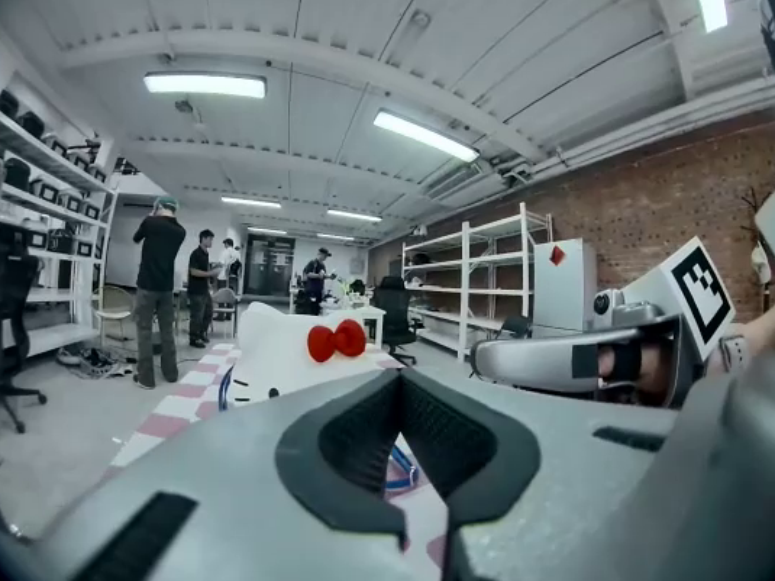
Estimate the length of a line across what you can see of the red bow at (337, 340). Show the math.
Actual span ≈ 9.2 cm
Opposite edges: (309, 347), (364, 334)
Span in pixels = sqrt((364 - 309)^2 + (347 - 334)^2) = 57 px
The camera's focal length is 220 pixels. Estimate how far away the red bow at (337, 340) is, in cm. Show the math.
Distance from the camera = focal length * actual span / span in pixels = 220 * 9.2 / 57 = 35.5 cm
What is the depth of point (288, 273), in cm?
533.5
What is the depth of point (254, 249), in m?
5.20
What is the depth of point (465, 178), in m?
3.12
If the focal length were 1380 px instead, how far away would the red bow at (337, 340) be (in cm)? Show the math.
Distance from the camera = focal length * actual span / span in pixels = 1380 * 9.2 / 57 = 222.7 cm
